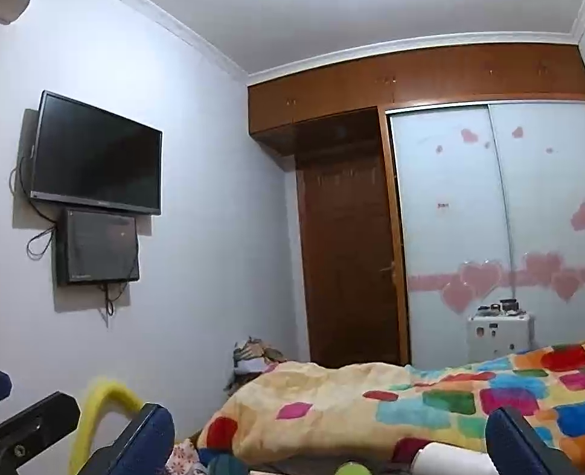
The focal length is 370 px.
What's the distance from my viewpoint to the white cup located at 457,471?
Answer:
It's about 0.39 metres away.
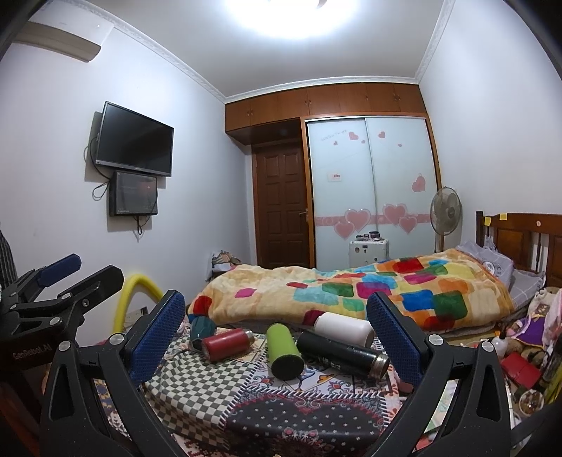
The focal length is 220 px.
What's the distance from my viewpoint to the dark teal faceted cup located at 202,331?
Answer:
It's about 0.49 metres away.
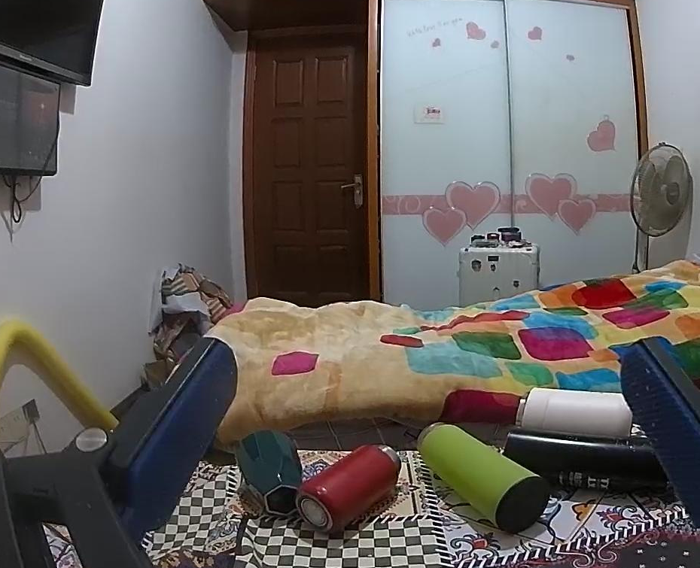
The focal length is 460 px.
What's the distance from my viewpoint to the green bottle located at 482,477?
Answer:
It's about 0.42 metres away.
